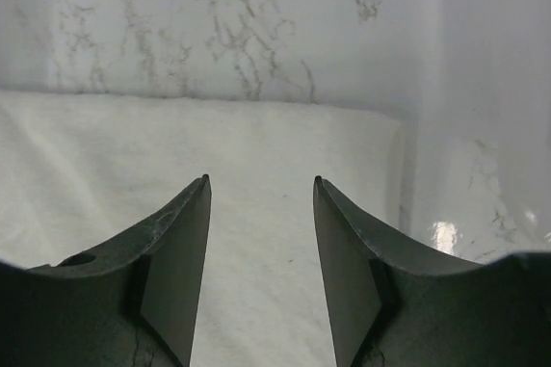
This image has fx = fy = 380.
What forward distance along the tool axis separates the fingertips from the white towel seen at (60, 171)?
11.5 cm
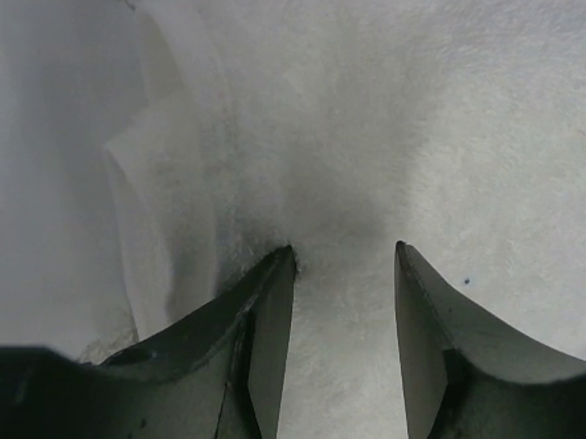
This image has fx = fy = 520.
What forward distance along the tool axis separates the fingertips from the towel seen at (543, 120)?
4.8 cm
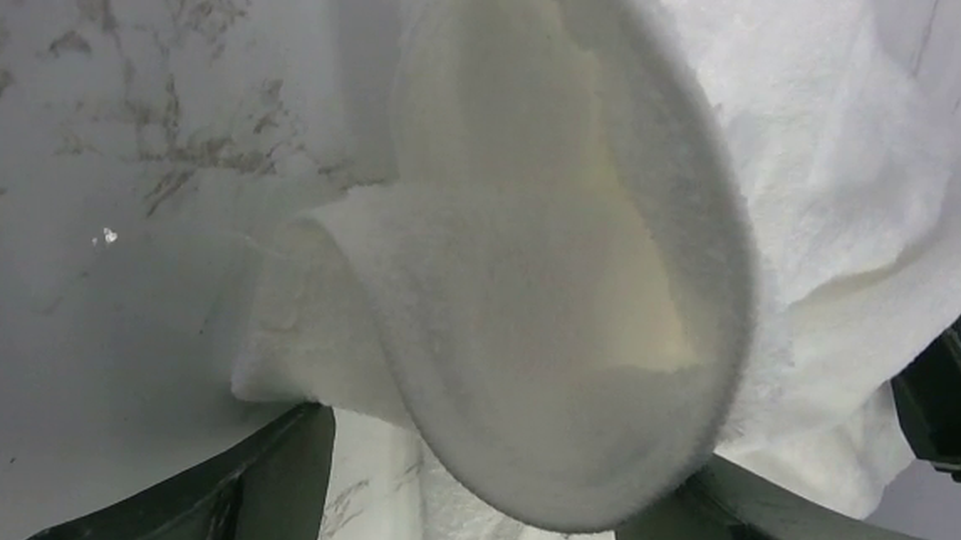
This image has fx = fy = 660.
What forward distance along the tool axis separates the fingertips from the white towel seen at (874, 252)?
10.8 cm
